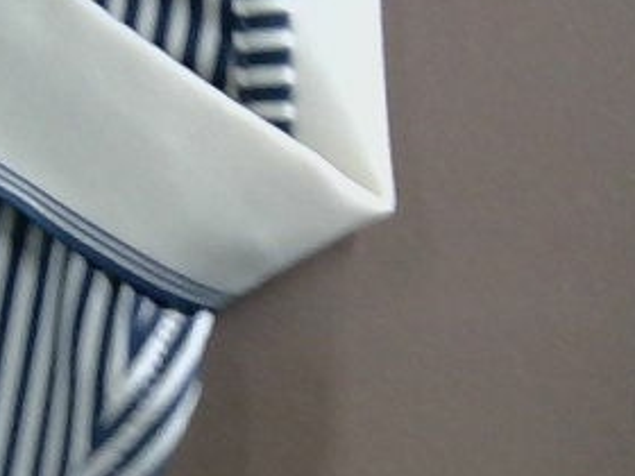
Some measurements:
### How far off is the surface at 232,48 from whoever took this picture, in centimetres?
About 20.5 cm

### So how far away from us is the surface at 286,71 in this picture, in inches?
About 8.1 in

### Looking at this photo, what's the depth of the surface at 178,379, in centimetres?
About 19.7 cm

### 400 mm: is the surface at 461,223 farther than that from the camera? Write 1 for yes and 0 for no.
0

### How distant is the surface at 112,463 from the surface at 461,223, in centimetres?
About 8.9 cm

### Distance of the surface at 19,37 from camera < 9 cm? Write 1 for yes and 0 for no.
0

